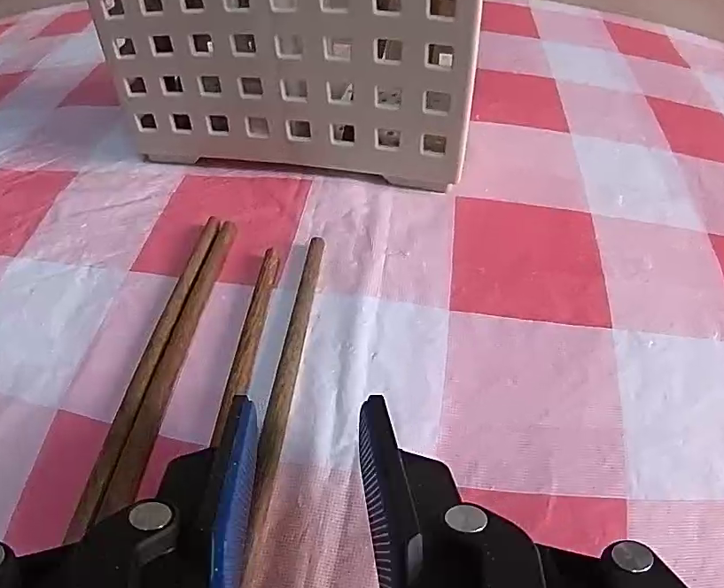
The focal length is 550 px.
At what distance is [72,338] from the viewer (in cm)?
16.5

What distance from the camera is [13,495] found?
12.8 centimetres

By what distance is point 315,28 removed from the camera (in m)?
0.164

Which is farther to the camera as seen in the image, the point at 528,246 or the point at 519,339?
the point at 528,246

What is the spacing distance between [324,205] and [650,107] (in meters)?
0.198

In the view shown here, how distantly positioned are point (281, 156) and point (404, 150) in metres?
0.050

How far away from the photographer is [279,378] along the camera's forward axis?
15.4cm

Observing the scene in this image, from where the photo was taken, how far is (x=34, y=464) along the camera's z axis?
0.135 metres

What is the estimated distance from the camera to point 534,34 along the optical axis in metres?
0.317

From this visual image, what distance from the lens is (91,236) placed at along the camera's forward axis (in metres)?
0.197

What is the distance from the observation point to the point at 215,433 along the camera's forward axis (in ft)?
0.469

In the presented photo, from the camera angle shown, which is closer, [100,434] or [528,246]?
[100,434]

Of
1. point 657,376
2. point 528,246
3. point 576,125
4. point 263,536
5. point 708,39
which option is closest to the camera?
point 263,536

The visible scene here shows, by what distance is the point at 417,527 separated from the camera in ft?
0.253

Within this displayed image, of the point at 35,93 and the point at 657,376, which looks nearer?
the point at 657,376

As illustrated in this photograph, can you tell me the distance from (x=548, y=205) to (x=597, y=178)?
3.4cm

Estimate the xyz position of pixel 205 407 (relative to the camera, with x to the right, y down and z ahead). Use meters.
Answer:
(-0.045, 0.033, 0.151)

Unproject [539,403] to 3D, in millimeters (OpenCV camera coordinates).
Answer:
(52, 32, 152)

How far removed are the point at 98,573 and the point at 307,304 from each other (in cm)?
11.9

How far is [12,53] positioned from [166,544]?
0.429 metres

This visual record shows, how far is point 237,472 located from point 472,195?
0.154 meters

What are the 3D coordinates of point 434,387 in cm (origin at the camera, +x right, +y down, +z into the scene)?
(2.1, 2.7, 15.6)

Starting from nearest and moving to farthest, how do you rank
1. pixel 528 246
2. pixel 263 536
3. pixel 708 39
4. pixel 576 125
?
pixel 263 536, pixel 528 246, pixel 576 125, pixel 708 39
